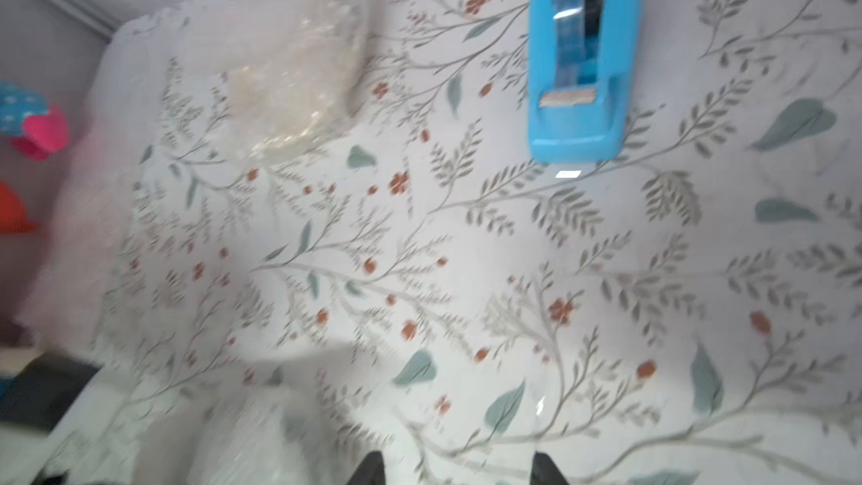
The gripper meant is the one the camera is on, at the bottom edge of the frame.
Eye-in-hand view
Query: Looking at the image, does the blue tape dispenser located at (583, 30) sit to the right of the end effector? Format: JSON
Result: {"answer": true}
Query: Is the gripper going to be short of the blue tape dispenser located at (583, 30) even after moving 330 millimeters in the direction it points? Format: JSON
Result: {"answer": false}
